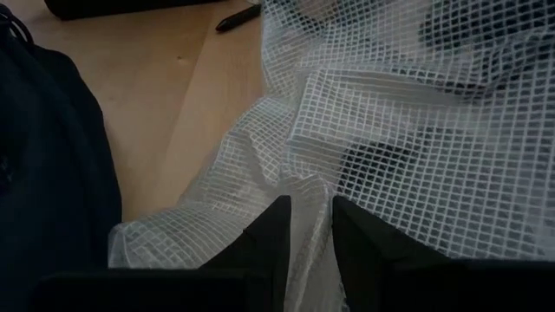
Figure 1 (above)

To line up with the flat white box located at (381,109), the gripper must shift right.
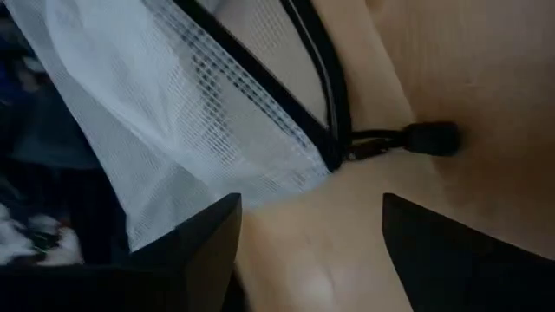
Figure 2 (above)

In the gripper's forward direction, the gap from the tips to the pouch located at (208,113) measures 22 mm.
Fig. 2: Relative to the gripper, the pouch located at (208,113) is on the left.
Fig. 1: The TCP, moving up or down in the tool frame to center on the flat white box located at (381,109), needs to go 27 mm up.
